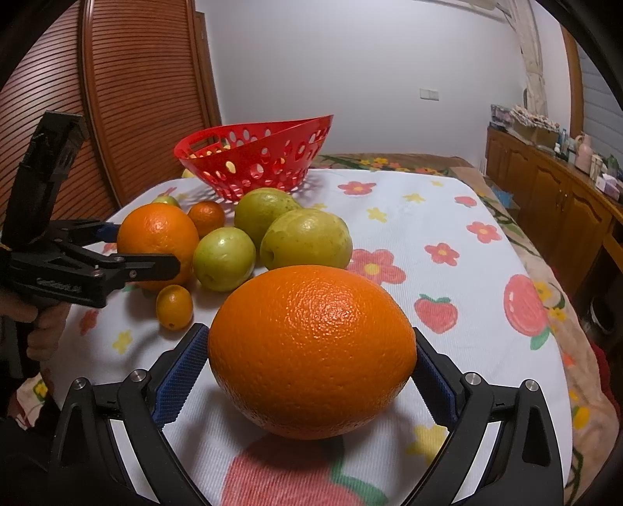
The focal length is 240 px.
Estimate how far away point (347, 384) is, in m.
0.065
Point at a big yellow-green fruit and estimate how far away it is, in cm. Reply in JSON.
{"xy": [256, 211], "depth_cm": 19.8}
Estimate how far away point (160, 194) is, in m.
0.435
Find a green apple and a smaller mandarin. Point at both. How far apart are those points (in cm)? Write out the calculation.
Green apple: pixel (303, 236), depth ≈ 15.3 cm
Smaller mandarin: pixel (174, 303), depth ≈ 15.3 cm
Gap in the image plane ≈ 10.5 cm
Depth gap = 15.3 − 15.3 = 0.0 cm
Distance = √(gap in the image plane² + depth gap²) = √(10.5² + 0.0²) = 10.5 cm
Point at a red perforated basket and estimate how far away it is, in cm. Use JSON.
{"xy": [249, 157], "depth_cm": 23.9}
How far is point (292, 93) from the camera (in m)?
1.751
